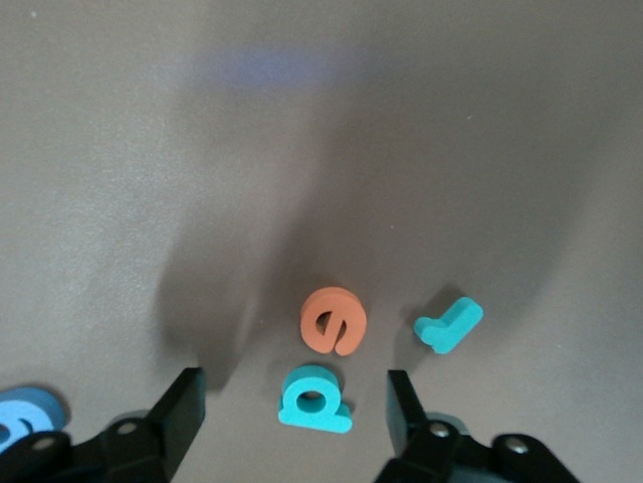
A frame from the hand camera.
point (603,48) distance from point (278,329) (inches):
6
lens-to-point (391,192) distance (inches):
6
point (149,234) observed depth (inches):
6
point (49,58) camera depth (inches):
5
